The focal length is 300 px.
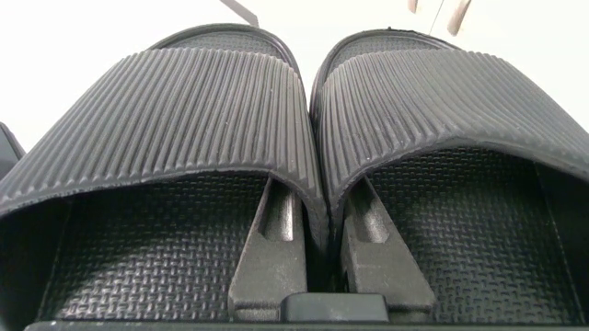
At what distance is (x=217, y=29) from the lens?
154 mm

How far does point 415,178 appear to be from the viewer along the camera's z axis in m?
0.109

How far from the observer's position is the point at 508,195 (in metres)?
0.114

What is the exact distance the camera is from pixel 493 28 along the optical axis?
0.381 metres

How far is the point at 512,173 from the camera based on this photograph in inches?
4.60

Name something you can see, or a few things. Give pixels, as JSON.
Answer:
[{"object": "black slippers", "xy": [212, 109]}]

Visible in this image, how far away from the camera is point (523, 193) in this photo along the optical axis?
114mm

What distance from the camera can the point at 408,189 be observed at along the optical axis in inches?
4.24

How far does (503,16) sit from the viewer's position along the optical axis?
0.383 meters
